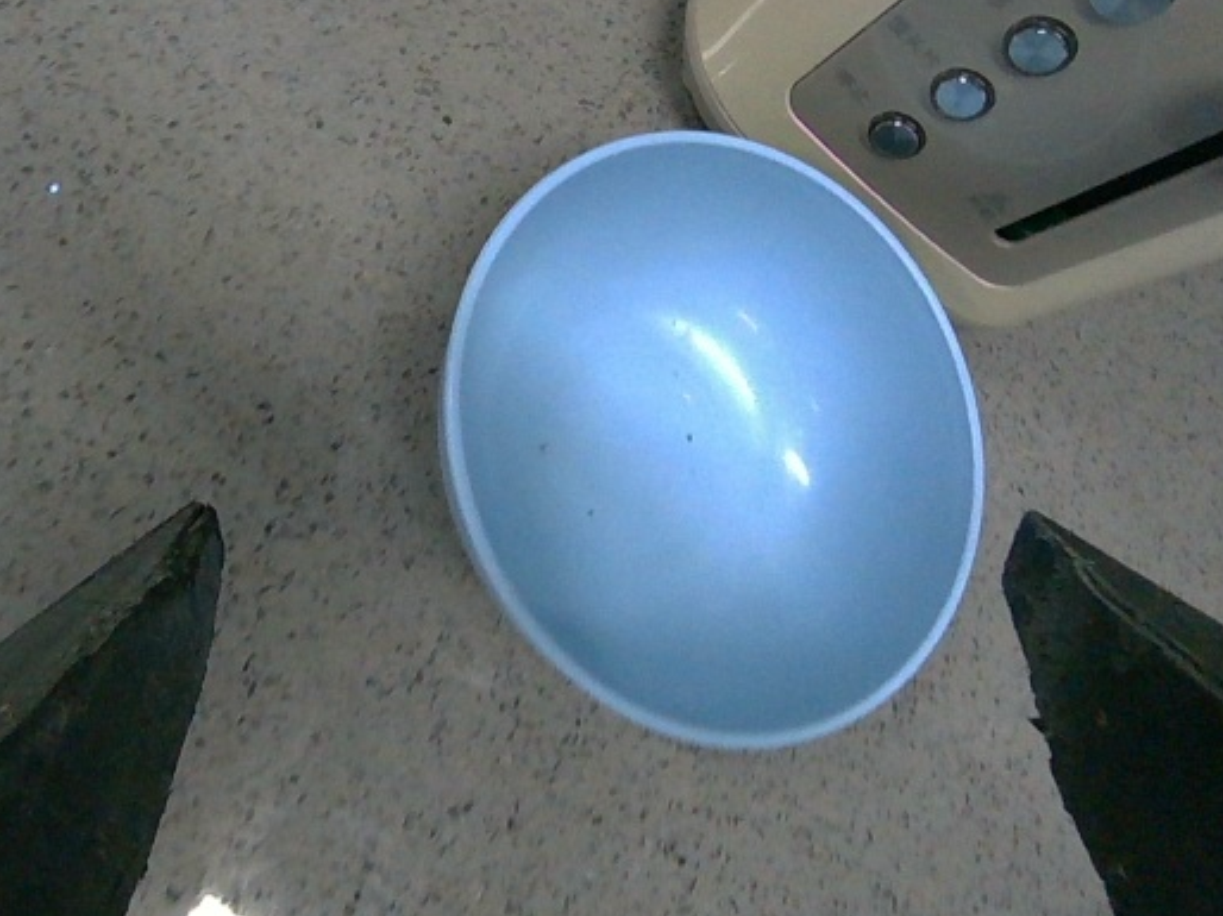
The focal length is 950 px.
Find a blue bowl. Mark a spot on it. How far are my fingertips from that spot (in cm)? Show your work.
Where the fingertips would meet: pixel (614, 543), depth ≈ 10.2 cm
Blue bowl: pixel (717, 434), depth ≈ 26.3 cm
Ahead = object depth − fingertip depth = 26.3 − 10.2 = 16.1 cm
Right of the fingertips ≈ 4.5 cm
Down from the fingertips ≈ -0.1 cm
Distance = √(ahead² + right² + down²) = √(16.1² + 4.5² + (-0.1)²) = 16.7 cm
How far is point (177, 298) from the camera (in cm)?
22.2
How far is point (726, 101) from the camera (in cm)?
26.4
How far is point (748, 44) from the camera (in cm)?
25.1
